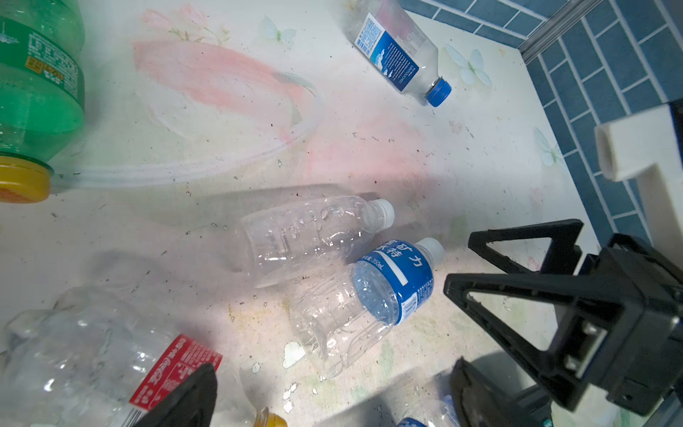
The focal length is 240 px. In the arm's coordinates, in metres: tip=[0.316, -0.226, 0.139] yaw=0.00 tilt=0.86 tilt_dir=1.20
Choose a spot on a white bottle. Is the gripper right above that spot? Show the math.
White bottle: at (382, 31)
Spot straight below the gripper: (272, 342)
Error right in the picture ≈ 0.106 m
Error up in the picture ≈ 0.342 m
Picture right, in the arm's axes = (cos(yaw), sin(yaw)) = (cos(0.00), sin(0.00)) = (1.000, 0.000)
Picture up, in the arm's axes = (-sin(yaw), cos(yaw)) = (0.000, 1.000)
Move = error right · picture right + error up · picture up = 0.106 · (1.000, 0.000) + 0.342 · (0.000, 1.000) = (0.106, 0.342) m
Target = tip + move = (0.316, -0.226) + (0.106, 0.342) = (0.422, 0.116) m
Length of the move = √(0.106² + 0.342²) = 0.358 m
Lined up (within 0.02 m)? 0.358 ≥ 0.02, so no
